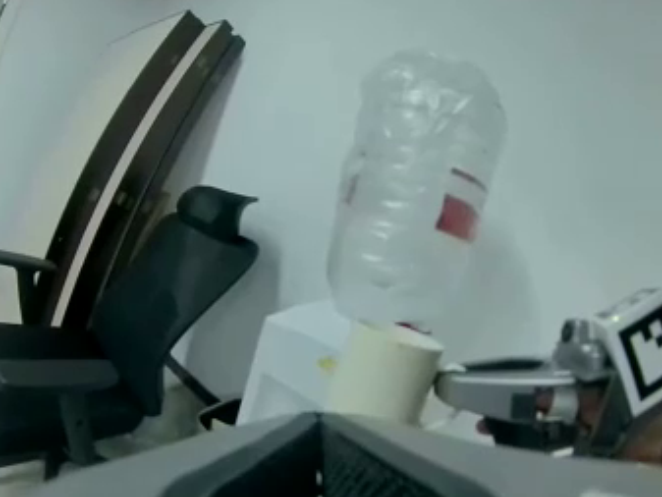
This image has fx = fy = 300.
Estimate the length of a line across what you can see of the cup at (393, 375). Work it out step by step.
True size ≈ 7.9 cm
Edges: (336, 361), (432, 385)
Size in the image = √((432 − 336)² + (385 − 361)²) = 99 px
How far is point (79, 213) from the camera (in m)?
0.954
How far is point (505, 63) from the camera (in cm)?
63.3
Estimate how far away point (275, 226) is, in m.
1.043
